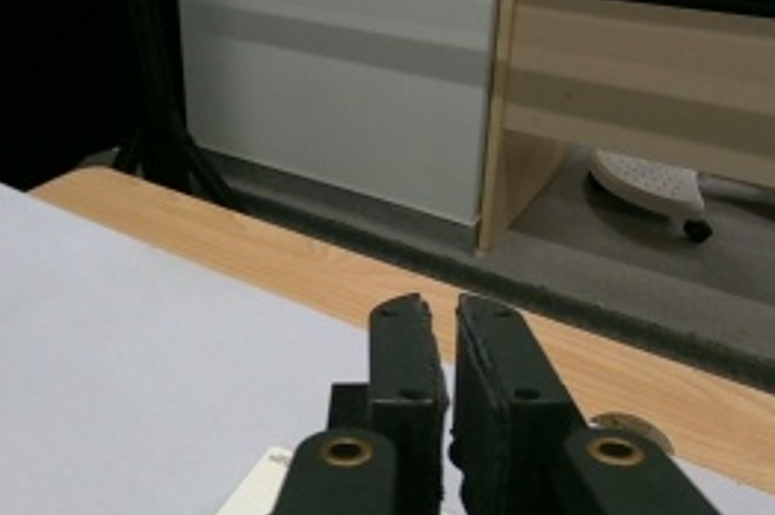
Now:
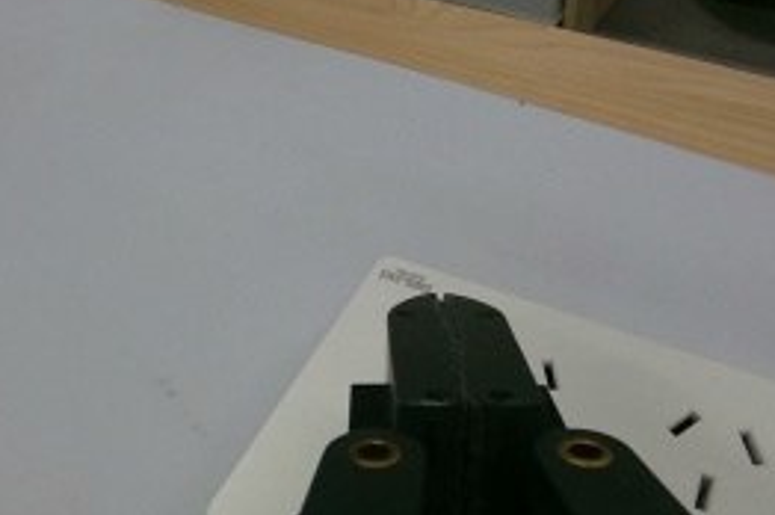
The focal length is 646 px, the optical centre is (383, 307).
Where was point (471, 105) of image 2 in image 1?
[350, 337]
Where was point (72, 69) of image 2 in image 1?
[72, 292]
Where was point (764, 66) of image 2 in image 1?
[647, 268]
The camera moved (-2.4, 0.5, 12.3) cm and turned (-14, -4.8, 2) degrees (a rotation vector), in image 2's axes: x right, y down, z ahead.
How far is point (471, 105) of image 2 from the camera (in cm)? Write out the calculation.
Match in image 1: (350, 337)
Lens distortion: small
Corrected for the turn = (350, 337) rotated by (14, 4.8, -2) degrees = (403, 178)
Disparity in y = 178 - 105 = 73 px
Pixels from centre = 178 - 307 = -129 px
Depth = (focal length * move down - pixels from centre * move ahead) / disparity = (646 * 0.5 - (-129) * 12.3) / 73 = (323 - (-1586.7)) / 73 = 1909.7 / 73 = 26.2 cm
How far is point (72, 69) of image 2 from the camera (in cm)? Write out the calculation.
Match in image 1: (72, 292)
Lens distortion: small
Corrected for the turn = (72, 292) rotated by (14, 4.8, -2) degrees = (124, 144)
Disparity in y = 144 - 69 = 75 px
Pixels from centre = 144 - 307 = -163 px
Depth = (focal length * move down - pixels from centre * move ahead) / disparity = (646 * 0.5 - (-163) * 12.3) / 75 = (323 - (-2004.9)) / 75 = 2327.9 / 75 = 31.0 cm
